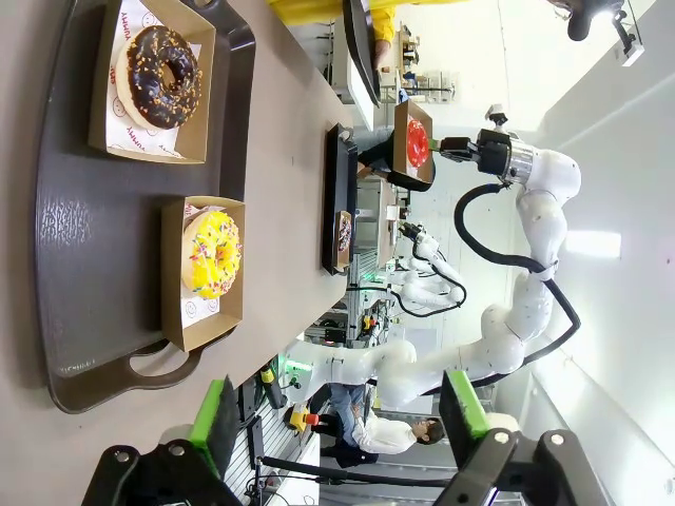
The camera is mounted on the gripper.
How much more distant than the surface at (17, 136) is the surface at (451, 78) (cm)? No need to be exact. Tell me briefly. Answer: It's 427 centimeters farther away.
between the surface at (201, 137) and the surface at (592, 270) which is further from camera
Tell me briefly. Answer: The surface at (592, 270) lies farther out.
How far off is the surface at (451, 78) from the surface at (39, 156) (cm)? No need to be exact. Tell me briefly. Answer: It's about 511 centimeters.
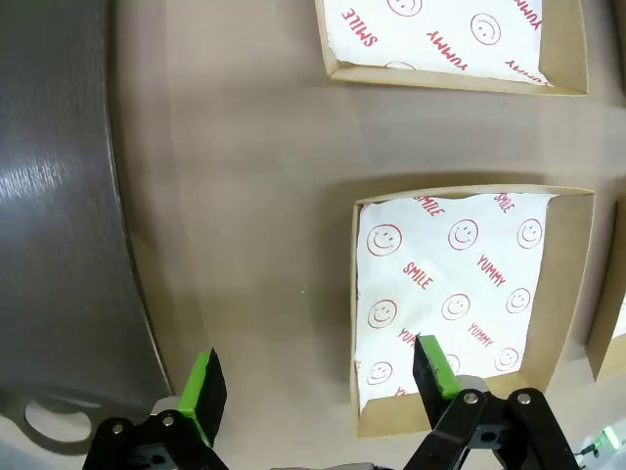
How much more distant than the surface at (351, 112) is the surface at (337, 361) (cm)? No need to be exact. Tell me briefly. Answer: It's 4 centimeters farther away.
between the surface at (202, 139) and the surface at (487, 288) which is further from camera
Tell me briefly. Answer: The surface at (487, 288) lies farther out.
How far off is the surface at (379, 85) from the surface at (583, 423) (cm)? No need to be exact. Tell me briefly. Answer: It's about 36 centimeters.
